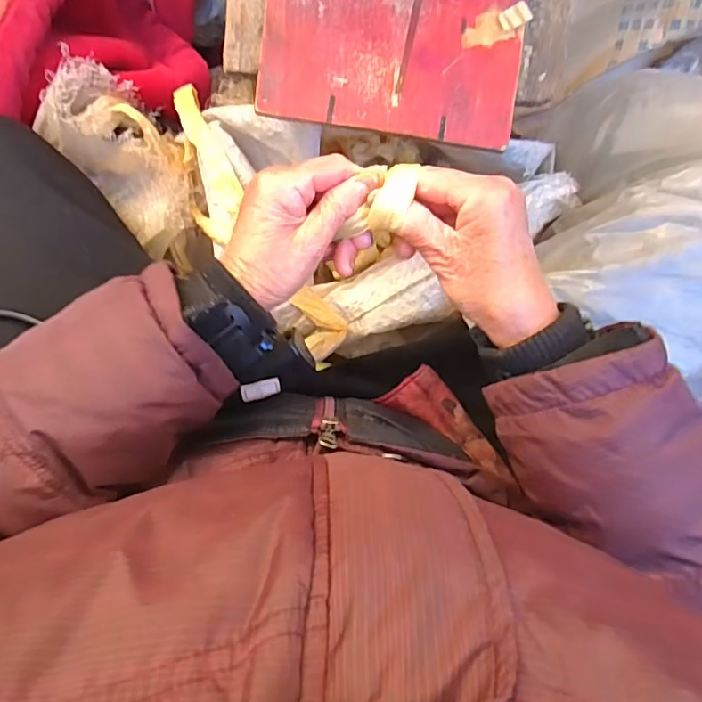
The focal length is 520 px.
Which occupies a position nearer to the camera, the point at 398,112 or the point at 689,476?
the point at 689,476

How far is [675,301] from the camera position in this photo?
0.371 metres

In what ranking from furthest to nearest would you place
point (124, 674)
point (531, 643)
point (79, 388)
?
point (79, 388) → point (531, 643) → point (124, 674)

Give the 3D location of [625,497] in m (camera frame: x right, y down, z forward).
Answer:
(0.127, 0.067, 0.258)

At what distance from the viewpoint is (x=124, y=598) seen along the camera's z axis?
14.3cm

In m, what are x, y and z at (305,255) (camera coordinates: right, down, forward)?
(-0.026, -0.054, 0.286)

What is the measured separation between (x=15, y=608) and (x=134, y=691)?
39 mm

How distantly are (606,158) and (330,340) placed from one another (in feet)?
0.985

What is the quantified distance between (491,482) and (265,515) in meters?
0.212

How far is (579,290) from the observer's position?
38.0cm

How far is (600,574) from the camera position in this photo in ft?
0.582

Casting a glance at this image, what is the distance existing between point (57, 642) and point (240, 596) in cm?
4.6

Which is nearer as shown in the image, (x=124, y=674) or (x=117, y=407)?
(x=124, y=674)

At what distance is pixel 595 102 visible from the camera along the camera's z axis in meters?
0.493

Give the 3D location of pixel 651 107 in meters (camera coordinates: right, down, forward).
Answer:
(0.260, -0.213, 0.452)

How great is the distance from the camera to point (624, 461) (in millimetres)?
255

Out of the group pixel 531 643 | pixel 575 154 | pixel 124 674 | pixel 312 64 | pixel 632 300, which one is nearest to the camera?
pixel 124 674

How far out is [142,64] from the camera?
49.6cm

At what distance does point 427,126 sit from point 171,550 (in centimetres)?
29.1

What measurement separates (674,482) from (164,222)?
0.405 m

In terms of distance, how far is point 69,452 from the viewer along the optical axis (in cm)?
24.3

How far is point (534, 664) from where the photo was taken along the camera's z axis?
14.6 centimetres

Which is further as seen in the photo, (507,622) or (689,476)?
(689,476)
